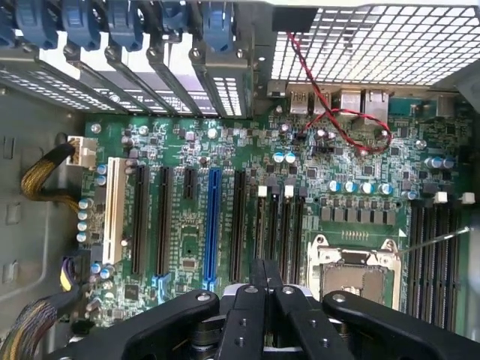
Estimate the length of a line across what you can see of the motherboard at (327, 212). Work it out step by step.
Real size ≈ 31.1 cm
Endpoints: (82, 209), (461, 214)
Size in pixels = √((461 - 82)² + (214 - 209)²) = 379 px
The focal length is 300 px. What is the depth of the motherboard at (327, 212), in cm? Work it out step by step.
Depth = focal length × real size / size in pixels = 300 × 31.1 / 379 = 24.6 cm
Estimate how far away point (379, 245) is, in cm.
23.9
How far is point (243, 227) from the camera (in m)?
0.242
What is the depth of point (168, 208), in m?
0.244
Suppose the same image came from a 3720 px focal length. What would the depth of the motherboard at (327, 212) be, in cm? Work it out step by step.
Depth = focal length × real size / size in pixels = 3720 × 31.1 / 379 = 305.3 cm
